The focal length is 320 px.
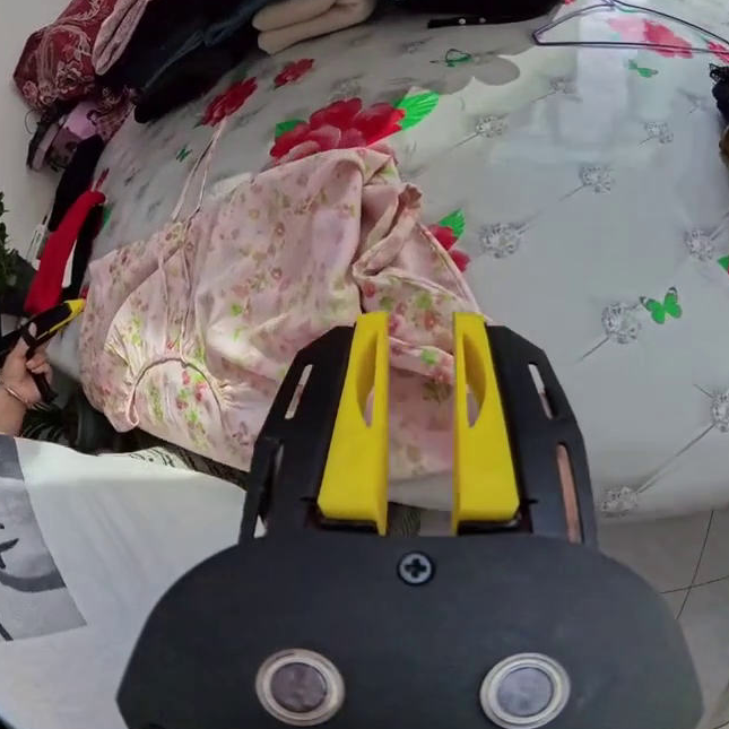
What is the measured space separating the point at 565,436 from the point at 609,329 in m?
0.188

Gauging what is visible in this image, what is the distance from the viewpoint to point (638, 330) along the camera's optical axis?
0.182 meters

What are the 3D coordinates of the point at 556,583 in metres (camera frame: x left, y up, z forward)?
(-0.030, -0.038, 0.041)

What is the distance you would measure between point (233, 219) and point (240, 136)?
203 millimetres

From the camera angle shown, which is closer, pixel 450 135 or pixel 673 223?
pixel 673 223

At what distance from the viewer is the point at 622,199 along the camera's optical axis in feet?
0.628

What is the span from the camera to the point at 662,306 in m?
0.174

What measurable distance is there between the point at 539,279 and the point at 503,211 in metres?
0.070

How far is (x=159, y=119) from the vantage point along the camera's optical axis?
0.594m

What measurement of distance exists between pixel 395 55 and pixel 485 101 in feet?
0.620

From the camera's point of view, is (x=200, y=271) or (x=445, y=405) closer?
(x=445, y=405)

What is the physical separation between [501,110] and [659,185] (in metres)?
0.181

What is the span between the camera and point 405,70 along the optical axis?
11.84 inches

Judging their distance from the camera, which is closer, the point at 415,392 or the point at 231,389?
the point at 415,392

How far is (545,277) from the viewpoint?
0.707 ft

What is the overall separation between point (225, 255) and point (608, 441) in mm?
418

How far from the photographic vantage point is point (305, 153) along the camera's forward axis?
0.335m

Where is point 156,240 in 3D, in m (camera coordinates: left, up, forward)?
(0.338, 0.184, 0.427)

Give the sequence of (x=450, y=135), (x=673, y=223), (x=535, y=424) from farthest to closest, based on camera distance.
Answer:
(x=450, y=135)
(x=673, y=223)
(x=535, y=424)

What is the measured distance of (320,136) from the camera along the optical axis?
13.05 inches

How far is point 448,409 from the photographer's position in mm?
230

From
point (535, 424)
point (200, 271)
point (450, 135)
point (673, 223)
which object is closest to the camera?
point (535, 424)

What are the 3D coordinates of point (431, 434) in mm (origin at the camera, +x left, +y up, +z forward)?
(-49, -53, 232)
